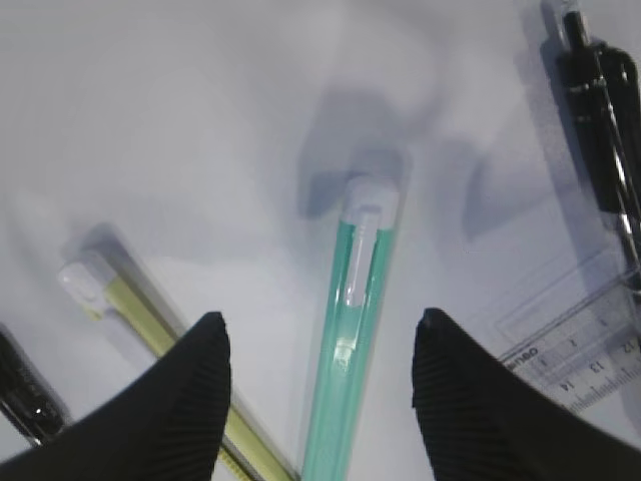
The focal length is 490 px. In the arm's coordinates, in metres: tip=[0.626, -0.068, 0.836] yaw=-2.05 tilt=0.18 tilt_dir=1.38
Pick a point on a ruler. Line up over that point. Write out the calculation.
Ruler: pixel (581, 351)
Going straight down, the gripper lands at: (332, 265)
Error right in the image ≈ 0.074 m
Error up in the image ≈ -0.020 m
Image right, in the arm's axes = (cos(yaw), sin(yaw)) = (cos(-2.05), sin(-2.05)) = (-0.461, -0.887)
Image up, in the arm's axes = (-sin(yaw), cos(yaw)) = (0.887, -0.461)
Move = error right × image right + error up × image up = 0.074 × (-0.461, -0.887) + (-0.020) × (0.887, -0.461) = (-0.052, -0.056) m
Target = tip + move = (0.626, -0.068) + (-0.052, -0.056) = (0.574, -0.124) m
Length of the move = √((-0.052)² + (-0.056)²) = 0.076 m
Lined up before the move (within 0.02 m)? 0.076 ≥ 0.02, so no
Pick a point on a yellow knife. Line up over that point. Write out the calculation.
Yellow knife: pixel (141, 306)
Going straight down, the gripper lands at: (332, 265)
Error right in the image ≈ -0.063 m
Error up in the image ≈ -0.024 m
Image right, in the arm's axes = (cos(yaw), sin(yaw)) = (cos(-2.05), sin(-2.05)) = (-0.461, -0.887)
Image up, in the arm's axes = (-sin(yaw), cos(yaw)) = (0.887, -0.461)
Move = error right × image right + error up × image up = -0.063 × (-0.461, -0.887) + (-0.024) × (0.887, -0.461) = (0.008, 0.067) m
Target = tip + move = (0.626, -0.068) + (0.008, 0.067) = (0.634, -0.001) m
Length of the move = √(0.008² + 0.067²) = 0.067 m
Lined up before the move (within 0.02 m)? 0.067 ≥ 0.02, so no
